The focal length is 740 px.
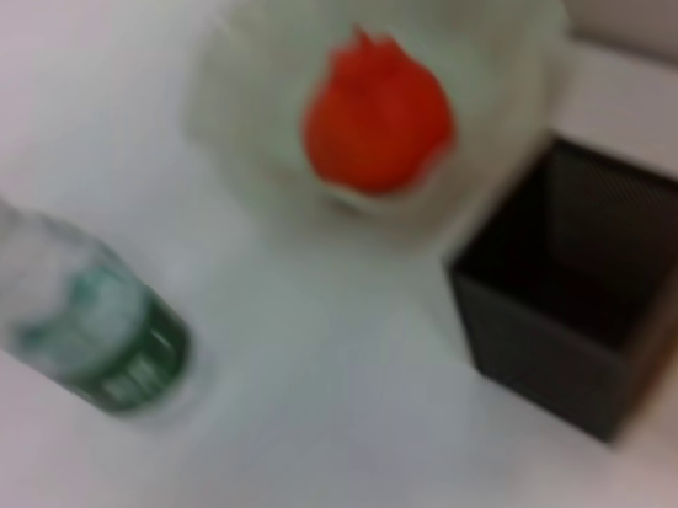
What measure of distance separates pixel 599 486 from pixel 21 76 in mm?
538

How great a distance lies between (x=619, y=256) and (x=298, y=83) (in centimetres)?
26.5

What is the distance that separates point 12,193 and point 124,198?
0.098 meters

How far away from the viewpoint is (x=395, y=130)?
0.415m

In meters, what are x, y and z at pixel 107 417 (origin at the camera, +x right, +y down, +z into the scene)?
(-0.128, 0.091, 0.418)

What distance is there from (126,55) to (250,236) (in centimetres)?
23.5

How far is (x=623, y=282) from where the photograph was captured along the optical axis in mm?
357

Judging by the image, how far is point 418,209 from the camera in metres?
0.436

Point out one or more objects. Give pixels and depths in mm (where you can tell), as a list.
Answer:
- bottle (79, 316)
- plate (496, 44): 474 mm
- pen holder (588, 304): 372 mm

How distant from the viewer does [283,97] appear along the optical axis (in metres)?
0.513

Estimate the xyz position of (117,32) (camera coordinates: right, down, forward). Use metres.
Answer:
(-0.181, -0.181, 0.622)

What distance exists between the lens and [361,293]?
41.0 cm

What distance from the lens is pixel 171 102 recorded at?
21.72 inches

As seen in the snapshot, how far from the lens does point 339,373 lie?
38.6 centimetres

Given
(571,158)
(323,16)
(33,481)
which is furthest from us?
(323,16)

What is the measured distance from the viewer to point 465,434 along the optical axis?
350 millimetres

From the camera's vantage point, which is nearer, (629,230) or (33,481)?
(629,230)

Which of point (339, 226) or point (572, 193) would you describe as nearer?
point (572, 193)
